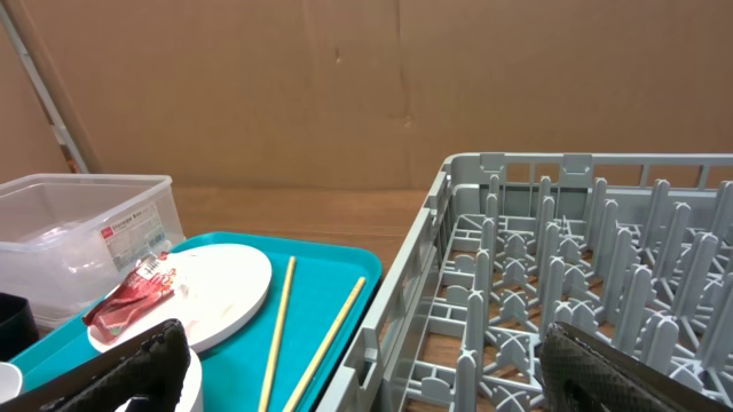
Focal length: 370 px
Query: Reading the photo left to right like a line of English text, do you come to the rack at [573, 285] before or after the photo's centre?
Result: after
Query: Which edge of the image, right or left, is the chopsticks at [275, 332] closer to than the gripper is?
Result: left
